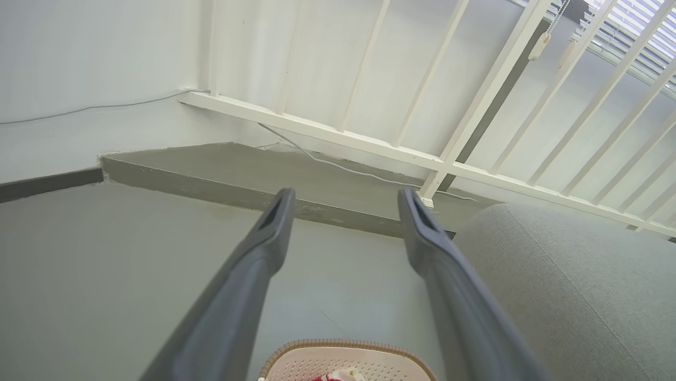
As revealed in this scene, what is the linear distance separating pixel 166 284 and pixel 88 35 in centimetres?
52.8

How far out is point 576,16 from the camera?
2.508 feet

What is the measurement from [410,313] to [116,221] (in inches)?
29.49

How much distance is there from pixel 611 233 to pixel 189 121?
112.2cm

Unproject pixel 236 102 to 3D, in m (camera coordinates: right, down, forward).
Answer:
(-0.287, -0.228, 0.739)

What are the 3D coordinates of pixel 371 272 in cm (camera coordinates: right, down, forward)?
(9.9, 25.3, 72.0)

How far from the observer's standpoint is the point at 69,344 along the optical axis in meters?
0.388

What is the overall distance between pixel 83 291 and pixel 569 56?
1341 mm

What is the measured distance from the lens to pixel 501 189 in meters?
1.172

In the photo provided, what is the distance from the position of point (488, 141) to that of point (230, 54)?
1006 mm

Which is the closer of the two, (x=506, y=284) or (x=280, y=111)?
(x=506, y=284)

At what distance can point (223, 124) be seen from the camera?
84.9 cm

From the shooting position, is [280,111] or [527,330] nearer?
[527,330]

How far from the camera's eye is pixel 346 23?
33.01 inches

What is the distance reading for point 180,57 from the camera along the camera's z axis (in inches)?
25.21

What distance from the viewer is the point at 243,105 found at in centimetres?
73.7

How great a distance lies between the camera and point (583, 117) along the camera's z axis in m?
0.824

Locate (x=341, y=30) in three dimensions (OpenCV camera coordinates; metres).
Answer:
(0.018, -0.502, 0.850)

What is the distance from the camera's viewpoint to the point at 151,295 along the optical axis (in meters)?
0.495

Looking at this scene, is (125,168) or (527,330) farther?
(125,168)

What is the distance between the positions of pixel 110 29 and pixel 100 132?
0.797ft
